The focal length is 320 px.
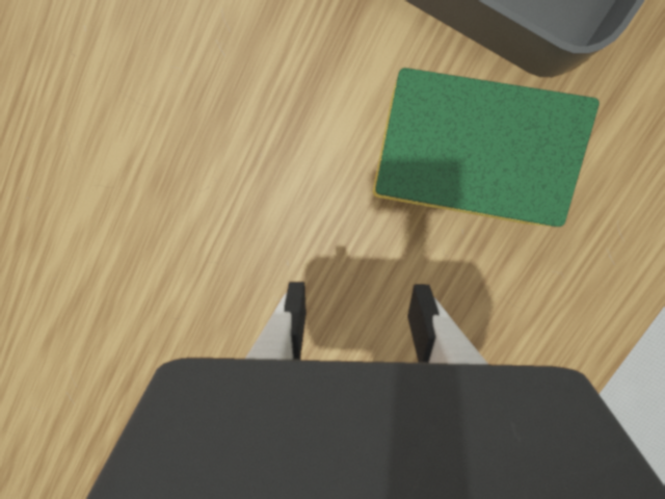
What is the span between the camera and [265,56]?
225mm

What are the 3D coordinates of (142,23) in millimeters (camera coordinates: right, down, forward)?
(-136, -162, 229)

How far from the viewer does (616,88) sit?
0.686ft

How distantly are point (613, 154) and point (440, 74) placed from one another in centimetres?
13.7

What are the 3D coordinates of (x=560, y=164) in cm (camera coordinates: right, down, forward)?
(12.8, -4.8, 18.0)

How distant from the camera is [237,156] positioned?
0.773 feet

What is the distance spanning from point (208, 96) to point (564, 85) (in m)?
0.244

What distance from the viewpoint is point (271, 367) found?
7.9cm

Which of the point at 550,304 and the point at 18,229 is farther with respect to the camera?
the point at 18,229

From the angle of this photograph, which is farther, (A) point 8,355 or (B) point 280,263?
(A) point 8,355

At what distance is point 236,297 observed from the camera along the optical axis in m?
0.250

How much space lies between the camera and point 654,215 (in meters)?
0.217

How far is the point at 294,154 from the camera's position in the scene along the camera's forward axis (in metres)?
0.232

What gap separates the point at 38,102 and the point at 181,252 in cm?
15.5

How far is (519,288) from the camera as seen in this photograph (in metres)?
0.231

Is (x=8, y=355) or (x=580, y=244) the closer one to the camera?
(x=580, y=244)

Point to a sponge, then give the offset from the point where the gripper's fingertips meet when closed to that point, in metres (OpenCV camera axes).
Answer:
[483, 147], offset (0.075, -0.080, 0.046)

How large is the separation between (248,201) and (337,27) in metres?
0.134
